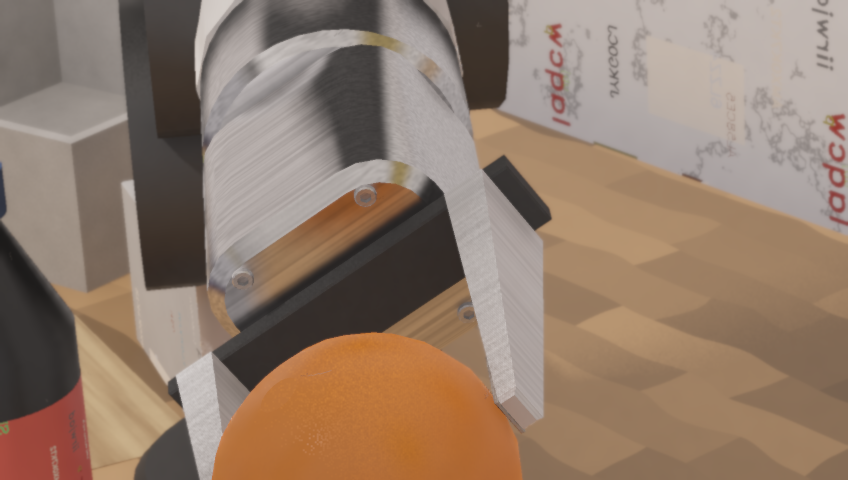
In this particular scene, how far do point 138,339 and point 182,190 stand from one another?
0.863ft

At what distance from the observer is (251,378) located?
0.65 metres

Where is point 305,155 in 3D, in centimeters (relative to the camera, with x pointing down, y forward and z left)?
(-1.9, 65.5, 2.7)

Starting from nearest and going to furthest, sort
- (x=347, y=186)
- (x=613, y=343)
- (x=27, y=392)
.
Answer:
(x=347, y=186) < (x=27, y=392) < (x=613, y=343)

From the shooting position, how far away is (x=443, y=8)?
739 millimetres

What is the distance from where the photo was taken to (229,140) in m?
0.69

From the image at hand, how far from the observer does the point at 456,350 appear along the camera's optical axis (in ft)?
3.42

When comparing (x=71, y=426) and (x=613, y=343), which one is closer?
(x=71, y=426)

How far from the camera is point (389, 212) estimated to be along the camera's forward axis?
64.1 centimetres

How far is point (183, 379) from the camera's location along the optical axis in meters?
0.65

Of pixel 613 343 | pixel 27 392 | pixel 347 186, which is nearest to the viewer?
pixel 347 186

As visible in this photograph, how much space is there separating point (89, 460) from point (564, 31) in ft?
1.70

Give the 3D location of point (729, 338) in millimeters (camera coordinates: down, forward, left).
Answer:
(35, 1040, -109)

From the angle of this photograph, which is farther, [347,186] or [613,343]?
[613,343]

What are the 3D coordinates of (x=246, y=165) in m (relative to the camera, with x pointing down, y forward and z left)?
(-0.017, 0.671, 0.041)

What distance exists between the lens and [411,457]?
0.55m

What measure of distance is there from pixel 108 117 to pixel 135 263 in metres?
0.26

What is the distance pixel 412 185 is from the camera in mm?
639

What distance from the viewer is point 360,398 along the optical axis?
556 millimetres

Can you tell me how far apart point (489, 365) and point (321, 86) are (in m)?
0.12

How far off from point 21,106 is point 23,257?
1.711 ft

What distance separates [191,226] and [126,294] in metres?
0.30

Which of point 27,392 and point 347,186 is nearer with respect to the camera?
point 347,186
